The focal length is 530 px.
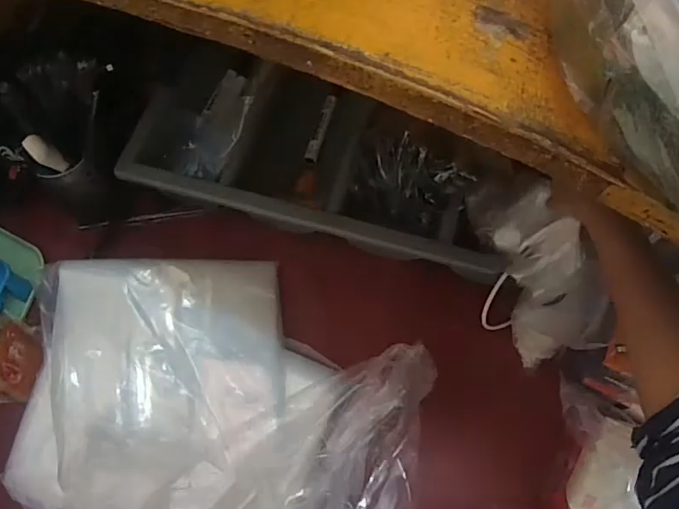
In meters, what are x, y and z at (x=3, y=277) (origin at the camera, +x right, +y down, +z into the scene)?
(-0.377, 0.024, 0.507)

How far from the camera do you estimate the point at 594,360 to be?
509mm

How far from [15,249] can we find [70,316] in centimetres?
13.5

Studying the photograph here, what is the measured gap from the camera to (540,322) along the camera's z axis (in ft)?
1.721

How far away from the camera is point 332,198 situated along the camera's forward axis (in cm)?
55.1

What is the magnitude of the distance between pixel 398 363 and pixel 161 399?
9.63 inches

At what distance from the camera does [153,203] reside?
610 mm

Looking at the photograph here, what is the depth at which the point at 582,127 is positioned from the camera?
0.181 metres

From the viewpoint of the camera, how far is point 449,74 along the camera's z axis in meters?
0.185

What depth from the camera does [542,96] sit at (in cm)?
18.5

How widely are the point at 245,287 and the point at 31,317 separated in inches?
10.76

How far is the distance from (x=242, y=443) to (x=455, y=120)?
348 mm

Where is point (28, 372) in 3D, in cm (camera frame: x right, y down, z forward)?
(-34.7, 12.6, 50.4)

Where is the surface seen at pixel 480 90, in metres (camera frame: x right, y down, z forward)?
(0.051, -0.061, 0.184)

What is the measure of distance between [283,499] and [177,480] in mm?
98

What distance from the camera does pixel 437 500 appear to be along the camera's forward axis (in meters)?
0.511

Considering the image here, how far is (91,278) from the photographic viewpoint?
1.708ft
